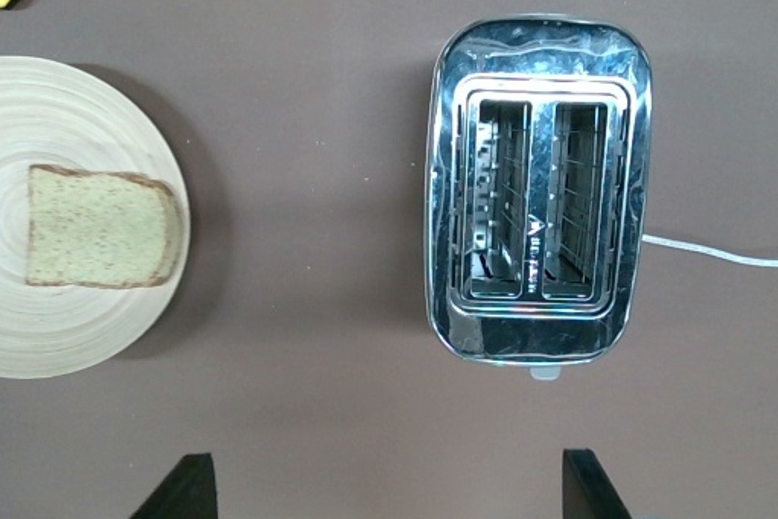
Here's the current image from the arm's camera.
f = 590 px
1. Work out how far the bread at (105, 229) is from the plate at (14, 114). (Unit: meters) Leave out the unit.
0.143
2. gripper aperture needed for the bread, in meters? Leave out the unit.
0.115
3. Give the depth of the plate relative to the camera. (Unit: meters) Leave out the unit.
0.575
